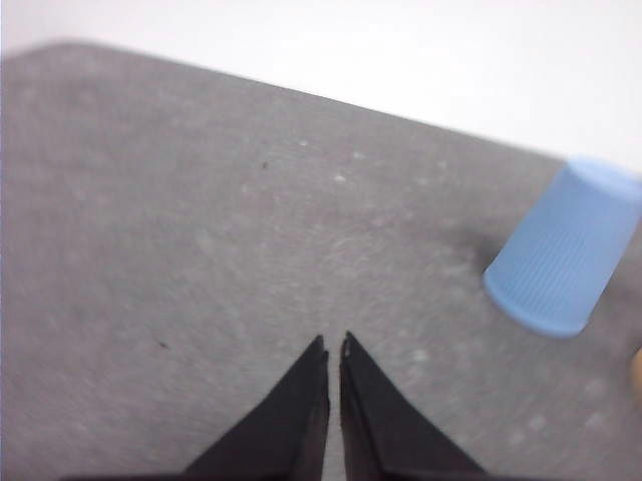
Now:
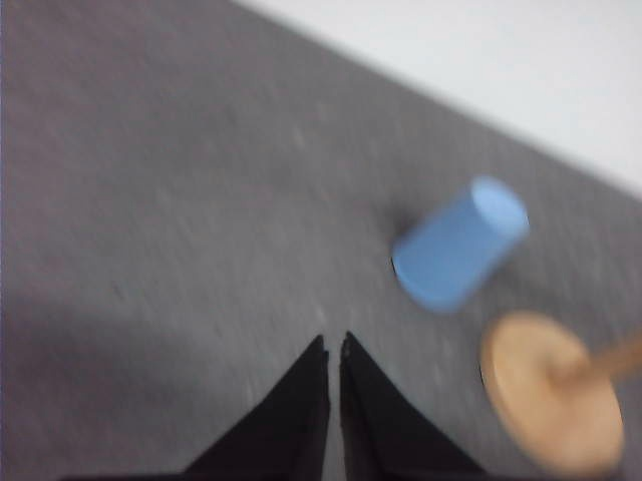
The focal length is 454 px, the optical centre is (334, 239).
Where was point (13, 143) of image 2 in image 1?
[34, 201]
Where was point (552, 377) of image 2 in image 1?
out of view
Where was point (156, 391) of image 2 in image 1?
hidden
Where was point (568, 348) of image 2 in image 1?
out of view
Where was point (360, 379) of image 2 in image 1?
on the gripper
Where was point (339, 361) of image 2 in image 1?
on the gripper
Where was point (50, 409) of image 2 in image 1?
out of view
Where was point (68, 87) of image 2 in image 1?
[94, 152]
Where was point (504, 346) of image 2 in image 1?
out of view
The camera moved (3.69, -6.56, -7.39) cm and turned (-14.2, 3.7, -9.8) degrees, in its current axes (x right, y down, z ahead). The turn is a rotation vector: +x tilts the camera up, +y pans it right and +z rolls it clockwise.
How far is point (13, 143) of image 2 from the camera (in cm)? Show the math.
Match in image 1: (34, 201)
Lens distortion: small
Corrected for the turn = (34, 201) rotated by (14.2, -3.7, 9.8) degrees = (-11, 17)
Parallax in y = 17 − 143 = -126 px
Pixels from centre = 17 − 239 = -222 px
Depth = (focal length × move down − pixels from centre × move ahead) / parallax = (454 × (-6.56) − (-222) × (-7.39)) / (-126) = (-2978.24 − 1640.58) / (-126) = -4618.82 / (-126) = 36.7 cm
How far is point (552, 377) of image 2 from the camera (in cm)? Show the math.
Match in image 1: out of view, so can't triangulate
Depth by eye ≈ 43.1 cm
